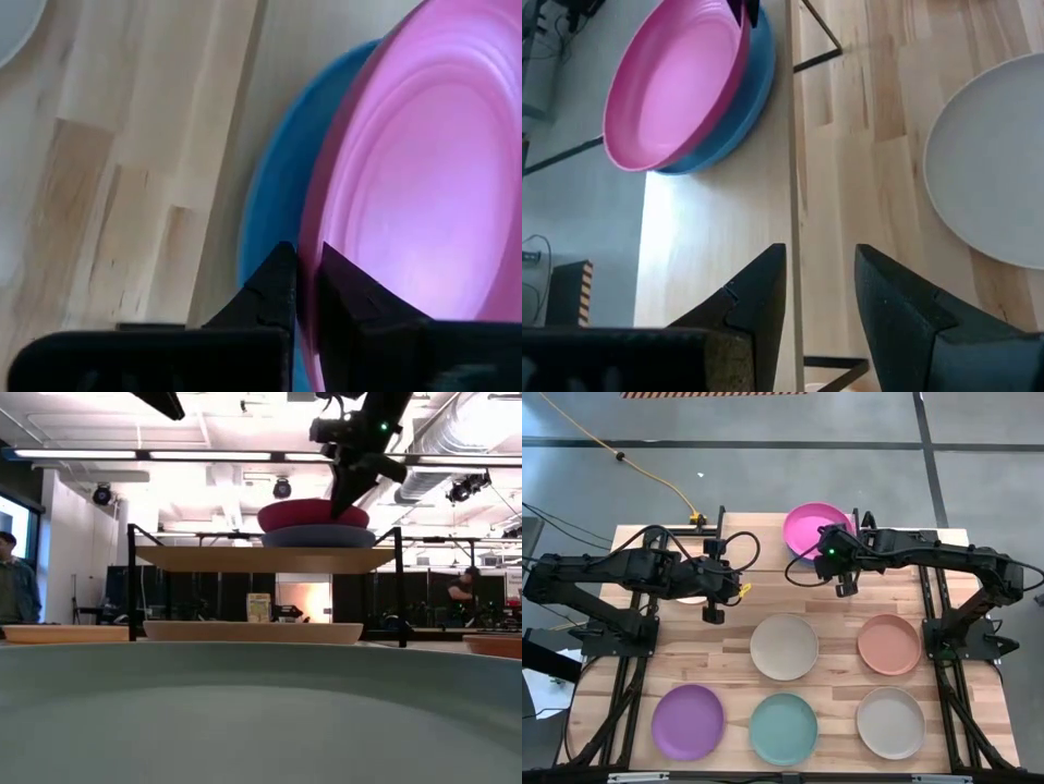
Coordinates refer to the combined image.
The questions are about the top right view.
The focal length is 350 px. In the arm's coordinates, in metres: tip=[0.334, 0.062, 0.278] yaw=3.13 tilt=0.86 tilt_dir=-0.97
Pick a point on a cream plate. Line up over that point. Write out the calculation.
Cream plate: pixel (1041, 163)
Where the gripper would land: (971, 298)
Offset right in the image ≈ 0.079 m
Offset up in the image ≈ 0.120 m
Image right, in the arm's axes = (cos(yaw), sin(yaw)) = (cos(3.13), sin(3.13)) = (-1.000, 0.012)
Image up, in the arm's axes = (-sin(yaw), cos(yaw)) = (-0.012, -1.000)
Move = offset right × image right + offset up × image up = 0.079 × (-1.000, 0.012) + 0.120 × (-0.012, -1.000) = (-0.080, -0.119) m
Target = tip + move = (0.334, 0.062) + (-0.080, -0.119) = (0.254, -0.057) m
Length of the move = √((-0.080)² + (-0.119)²) = 0.143 m
Lined up to begin with (within 0.02 m)? 0.143 ≥ 0.02, so no
